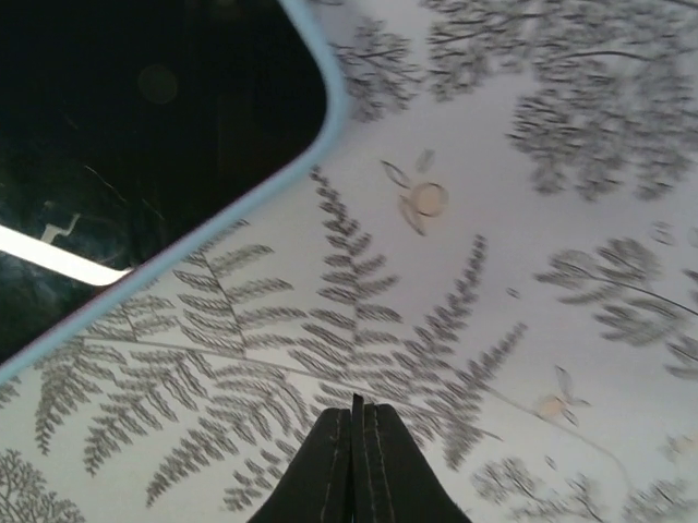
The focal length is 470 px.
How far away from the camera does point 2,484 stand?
0.118 meters

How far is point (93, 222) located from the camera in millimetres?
94

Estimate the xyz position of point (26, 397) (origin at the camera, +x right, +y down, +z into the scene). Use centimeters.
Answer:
(-7.6, 3.2, 10.9)

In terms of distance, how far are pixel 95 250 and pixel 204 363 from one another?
1.40 inches

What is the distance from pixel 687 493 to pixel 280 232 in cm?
16.6

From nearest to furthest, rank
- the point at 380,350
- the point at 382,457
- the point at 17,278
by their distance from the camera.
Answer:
1. the point at 382,457
2. the point at 17,278
3. the point at 380,350

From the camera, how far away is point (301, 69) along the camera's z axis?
0.291ft

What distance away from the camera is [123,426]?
11.6 centimetres

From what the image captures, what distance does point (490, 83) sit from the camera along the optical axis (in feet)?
0.314

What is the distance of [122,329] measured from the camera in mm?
106

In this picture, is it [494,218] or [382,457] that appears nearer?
[382,457]

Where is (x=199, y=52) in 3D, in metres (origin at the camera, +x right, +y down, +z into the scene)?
(-0.027, -0.038, 0.085)

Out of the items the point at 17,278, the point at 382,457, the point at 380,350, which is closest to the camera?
the point at 382,457

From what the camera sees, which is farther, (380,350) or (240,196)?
(380,350)

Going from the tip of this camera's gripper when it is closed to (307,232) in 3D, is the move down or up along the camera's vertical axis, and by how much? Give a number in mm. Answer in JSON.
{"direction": "up", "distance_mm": 41}

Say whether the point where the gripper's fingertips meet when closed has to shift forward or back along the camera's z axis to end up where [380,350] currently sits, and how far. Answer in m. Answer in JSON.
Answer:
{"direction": "forward", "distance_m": 0.022}

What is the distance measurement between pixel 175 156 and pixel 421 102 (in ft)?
0.165

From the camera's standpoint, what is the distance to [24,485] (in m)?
0.118

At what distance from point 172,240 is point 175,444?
0.056 metres

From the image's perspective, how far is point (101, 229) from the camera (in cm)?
9.5

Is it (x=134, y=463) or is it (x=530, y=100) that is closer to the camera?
(x=530, y=100)

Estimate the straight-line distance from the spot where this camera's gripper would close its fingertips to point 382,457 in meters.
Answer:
0.026

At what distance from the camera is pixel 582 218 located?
11.1 cm

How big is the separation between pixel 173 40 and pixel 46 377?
0.080 meters

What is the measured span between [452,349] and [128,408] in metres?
0.082

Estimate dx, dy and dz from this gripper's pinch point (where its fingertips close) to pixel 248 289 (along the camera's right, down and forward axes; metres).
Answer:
(-0.025, -0.029, 0.011)

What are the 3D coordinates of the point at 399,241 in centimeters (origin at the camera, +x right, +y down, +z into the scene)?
(1.1, -0.5, 10.6)
